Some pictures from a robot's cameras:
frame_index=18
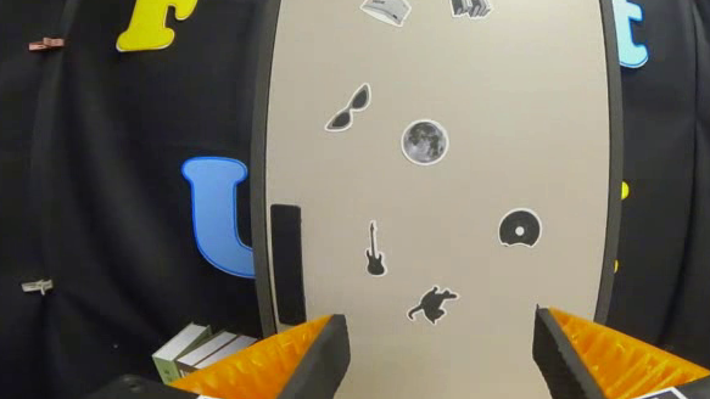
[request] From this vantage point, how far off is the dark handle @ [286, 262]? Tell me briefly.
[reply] Maybe 407 mm.
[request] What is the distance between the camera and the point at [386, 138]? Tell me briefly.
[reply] Around 376 mm.
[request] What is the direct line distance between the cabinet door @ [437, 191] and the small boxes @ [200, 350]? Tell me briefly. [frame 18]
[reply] Straight line: 507 mm.
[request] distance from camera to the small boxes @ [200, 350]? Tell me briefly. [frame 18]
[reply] Close to 590 mm.
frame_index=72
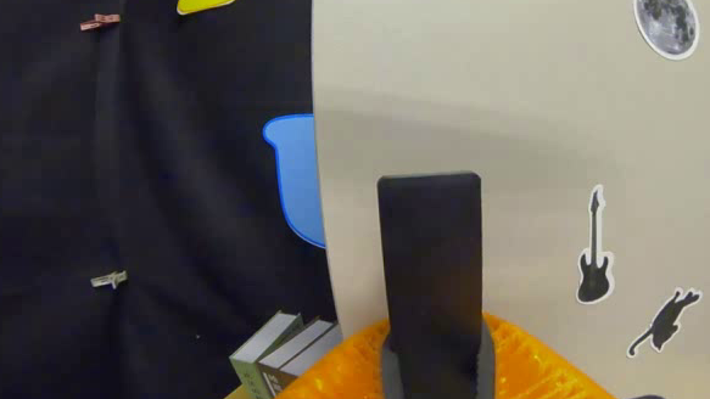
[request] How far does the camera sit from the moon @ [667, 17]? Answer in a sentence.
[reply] It's about 114 mm away.
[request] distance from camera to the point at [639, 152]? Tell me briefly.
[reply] Roughly 133 mm from the viewpoint.
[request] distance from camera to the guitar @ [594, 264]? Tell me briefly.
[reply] 148 mm.
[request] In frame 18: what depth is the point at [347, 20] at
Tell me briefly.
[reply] About 370 mm from the camera.
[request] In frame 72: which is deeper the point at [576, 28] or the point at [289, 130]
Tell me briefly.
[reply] the point at [289, 130]
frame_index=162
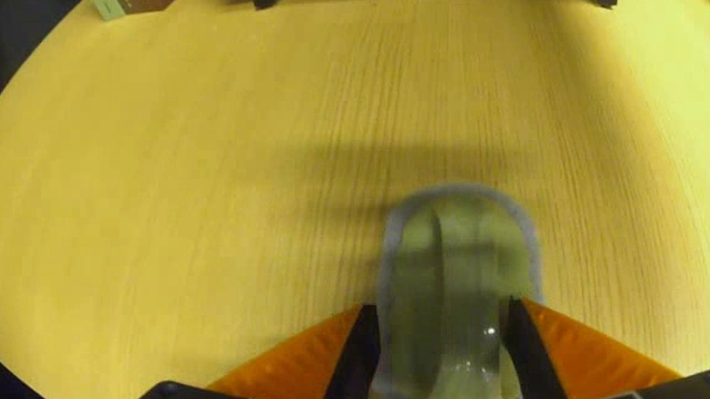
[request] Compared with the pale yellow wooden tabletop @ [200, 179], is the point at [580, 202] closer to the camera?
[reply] Yes.
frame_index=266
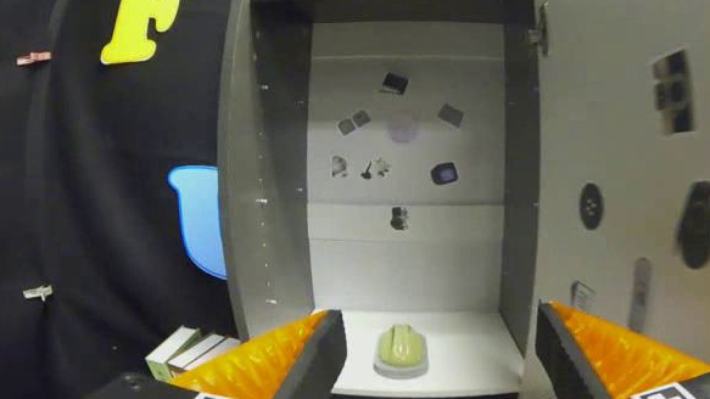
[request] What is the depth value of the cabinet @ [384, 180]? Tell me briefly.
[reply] Close to 675 mm.
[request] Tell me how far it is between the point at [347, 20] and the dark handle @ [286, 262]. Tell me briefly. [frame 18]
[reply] Around 290 mm, point to point.
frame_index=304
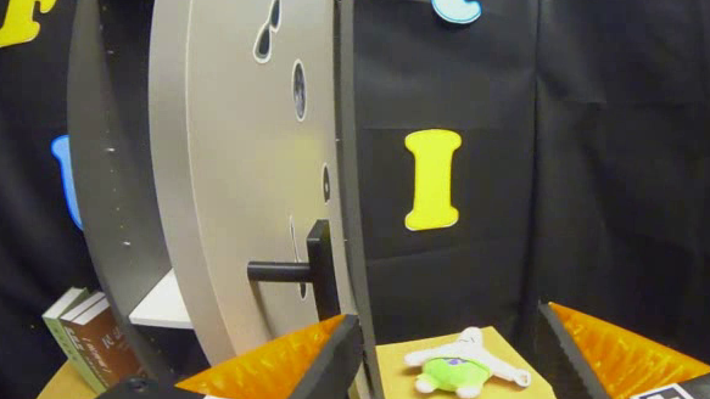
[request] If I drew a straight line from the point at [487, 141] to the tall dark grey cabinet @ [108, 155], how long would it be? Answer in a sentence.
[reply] That's roughly 886 mm.
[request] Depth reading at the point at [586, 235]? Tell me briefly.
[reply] Around 981 mm.
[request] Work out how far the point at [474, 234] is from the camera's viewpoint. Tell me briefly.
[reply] Looks like 1076 mm.
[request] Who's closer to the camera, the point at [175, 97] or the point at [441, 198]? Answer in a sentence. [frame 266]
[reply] It's the point at [441, 198].
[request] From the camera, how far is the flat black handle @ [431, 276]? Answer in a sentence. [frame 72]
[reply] That's 119 mm.
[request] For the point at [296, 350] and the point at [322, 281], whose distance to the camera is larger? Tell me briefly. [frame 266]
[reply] Probably the point at [322, 281].
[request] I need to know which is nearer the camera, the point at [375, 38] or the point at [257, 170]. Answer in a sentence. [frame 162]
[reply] It looks like the point at [257, 170] is nearer.
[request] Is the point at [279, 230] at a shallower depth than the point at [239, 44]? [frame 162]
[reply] Yes.
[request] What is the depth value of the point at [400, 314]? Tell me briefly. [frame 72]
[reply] 123 mm from the camera.
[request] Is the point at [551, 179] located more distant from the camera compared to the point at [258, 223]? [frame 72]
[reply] No.
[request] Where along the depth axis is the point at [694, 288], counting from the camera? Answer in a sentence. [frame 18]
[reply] The depth is 764 mm.
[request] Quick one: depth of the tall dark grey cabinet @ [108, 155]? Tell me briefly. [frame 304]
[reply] About 526 mm.
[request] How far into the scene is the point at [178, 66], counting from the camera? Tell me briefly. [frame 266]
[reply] Approximately 858 mm.
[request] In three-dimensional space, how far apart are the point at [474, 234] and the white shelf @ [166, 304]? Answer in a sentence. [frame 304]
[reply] That's roughly 812 mm.
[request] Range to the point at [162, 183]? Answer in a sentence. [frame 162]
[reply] The point at [162, 183] sits about 276 mm away.
